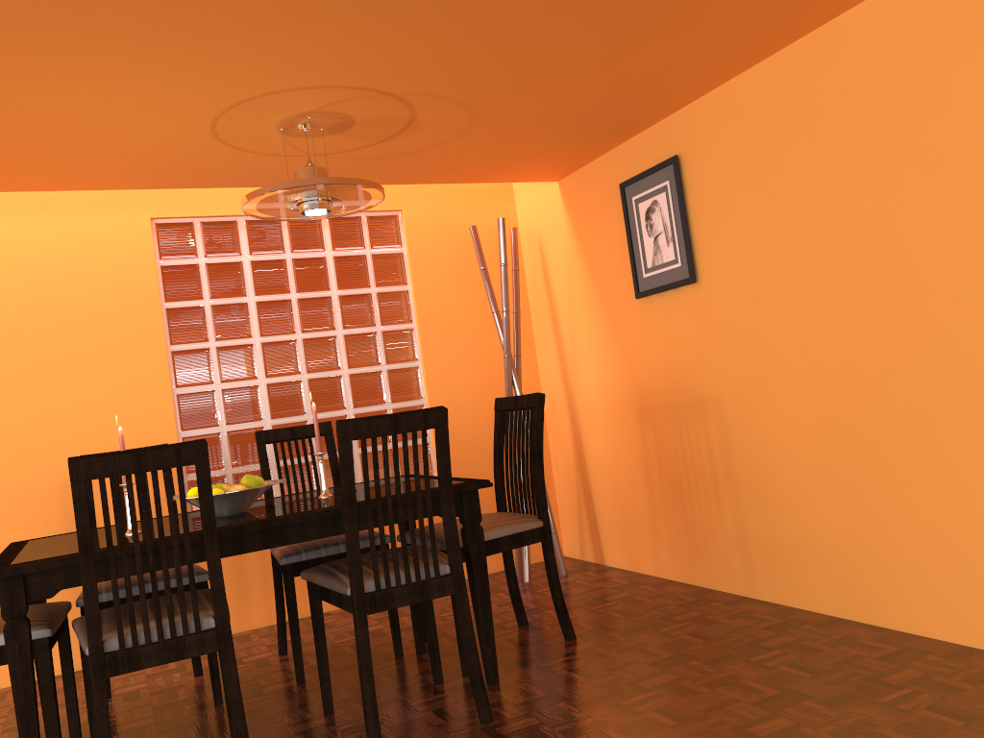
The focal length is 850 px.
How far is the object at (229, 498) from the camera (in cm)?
245.1
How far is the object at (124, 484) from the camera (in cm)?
227.1
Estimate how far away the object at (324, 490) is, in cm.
257.7
